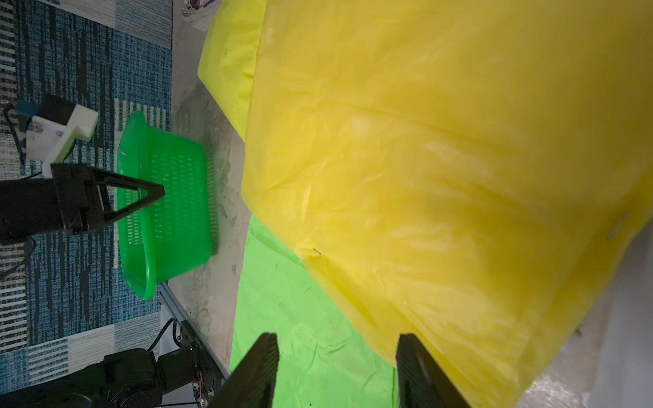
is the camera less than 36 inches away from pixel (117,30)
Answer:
Yep
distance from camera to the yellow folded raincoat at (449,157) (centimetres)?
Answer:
Maybe 12.5 centimetres.
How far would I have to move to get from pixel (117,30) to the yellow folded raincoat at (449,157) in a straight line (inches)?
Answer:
I'd say 31.6 inches.
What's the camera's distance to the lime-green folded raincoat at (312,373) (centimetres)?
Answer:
24.0 centimetres.
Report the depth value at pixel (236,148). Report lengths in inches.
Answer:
I'd say 15.6 inches.
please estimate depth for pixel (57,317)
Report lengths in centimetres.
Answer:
That's 62.0 centimetres.
